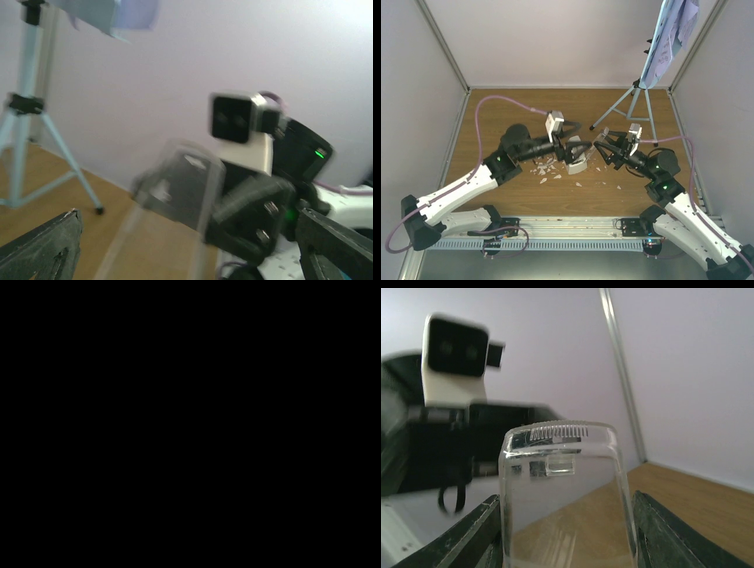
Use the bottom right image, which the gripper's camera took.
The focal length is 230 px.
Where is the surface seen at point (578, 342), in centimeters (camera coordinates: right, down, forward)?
(3.8, -31.2, 82.3)

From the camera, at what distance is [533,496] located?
0.079 m

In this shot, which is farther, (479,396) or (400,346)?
(400,346)

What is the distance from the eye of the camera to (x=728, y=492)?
614 mm

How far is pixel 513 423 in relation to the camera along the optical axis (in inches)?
7.79

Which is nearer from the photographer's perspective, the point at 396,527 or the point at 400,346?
the point at 396,527

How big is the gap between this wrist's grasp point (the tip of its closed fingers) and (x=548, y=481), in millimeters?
23

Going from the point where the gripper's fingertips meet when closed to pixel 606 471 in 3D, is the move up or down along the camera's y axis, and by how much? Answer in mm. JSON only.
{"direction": "up", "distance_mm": 18}

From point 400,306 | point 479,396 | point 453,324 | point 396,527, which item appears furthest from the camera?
point 400,306

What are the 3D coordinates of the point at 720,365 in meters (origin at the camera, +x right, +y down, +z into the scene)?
(0.387, -0.161, 0.576)

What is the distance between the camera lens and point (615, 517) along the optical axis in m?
0.078

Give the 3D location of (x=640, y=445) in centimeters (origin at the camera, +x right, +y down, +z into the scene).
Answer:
(30.6, 6.9, 96.6)

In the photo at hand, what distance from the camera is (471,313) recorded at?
67.0 centimetres

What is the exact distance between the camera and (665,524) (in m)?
0.067

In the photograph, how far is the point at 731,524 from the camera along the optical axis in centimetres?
51.3

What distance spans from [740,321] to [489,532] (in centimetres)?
65.8

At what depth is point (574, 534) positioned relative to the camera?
0.077m

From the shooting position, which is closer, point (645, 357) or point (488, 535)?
point (488, 535)

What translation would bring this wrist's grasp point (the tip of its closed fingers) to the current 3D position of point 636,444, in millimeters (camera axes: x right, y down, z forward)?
(287, 32, 877)

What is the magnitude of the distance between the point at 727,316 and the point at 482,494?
0.826 metres

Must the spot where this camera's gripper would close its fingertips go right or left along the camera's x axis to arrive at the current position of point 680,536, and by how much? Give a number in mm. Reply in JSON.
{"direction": "right", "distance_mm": 29}

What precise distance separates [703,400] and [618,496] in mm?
686

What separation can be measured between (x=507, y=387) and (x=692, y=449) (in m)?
0.636

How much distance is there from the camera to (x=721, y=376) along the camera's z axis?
581 mm

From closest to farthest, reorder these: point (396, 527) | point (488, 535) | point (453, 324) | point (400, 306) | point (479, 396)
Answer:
point (488, 535), point (453, 324), point (479, 396), point (396, 527), point (400, 306)

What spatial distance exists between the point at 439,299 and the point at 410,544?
619mm
